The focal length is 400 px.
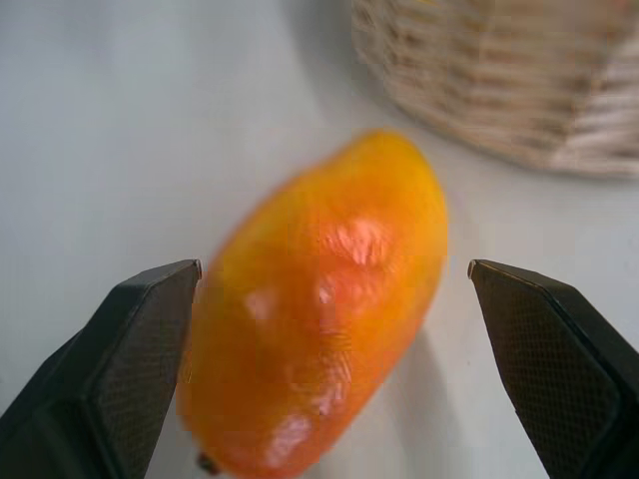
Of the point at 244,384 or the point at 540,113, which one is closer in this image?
the point at 244,384

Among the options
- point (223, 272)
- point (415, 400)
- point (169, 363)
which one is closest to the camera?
point (169, 363)

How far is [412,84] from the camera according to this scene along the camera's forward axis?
15.0cm

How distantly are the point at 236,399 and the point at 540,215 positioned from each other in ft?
0.443

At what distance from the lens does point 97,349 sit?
60 millimetres

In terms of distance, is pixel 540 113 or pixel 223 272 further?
pixel 540 113

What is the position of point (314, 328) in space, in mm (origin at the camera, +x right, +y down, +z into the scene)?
(0, 21, 91)

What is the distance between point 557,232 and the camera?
5.97 inches

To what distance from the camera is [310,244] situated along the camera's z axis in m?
0.097

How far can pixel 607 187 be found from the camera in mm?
157

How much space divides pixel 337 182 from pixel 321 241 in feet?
0.067

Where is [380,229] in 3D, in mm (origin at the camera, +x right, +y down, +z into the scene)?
(18, -3, 102)

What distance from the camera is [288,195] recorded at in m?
0.110

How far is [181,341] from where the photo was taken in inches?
3.54

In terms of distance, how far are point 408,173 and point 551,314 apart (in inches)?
2.27

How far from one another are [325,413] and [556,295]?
5.6 cm

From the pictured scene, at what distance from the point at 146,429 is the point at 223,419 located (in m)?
0.023

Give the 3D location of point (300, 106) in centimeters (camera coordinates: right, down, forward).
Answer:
(-0.6, -6.6, 19.6)

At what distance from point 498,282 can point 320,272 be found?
0.041 metres

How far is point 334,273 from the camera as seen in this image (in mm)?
95

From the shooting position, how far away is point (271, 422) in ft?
0.289

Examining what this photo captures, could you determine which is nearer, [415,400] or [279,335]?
[279,335]

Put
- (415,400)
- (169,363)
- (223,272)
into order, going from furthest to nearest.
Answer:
(415,400) → (223,272) → (169,363)
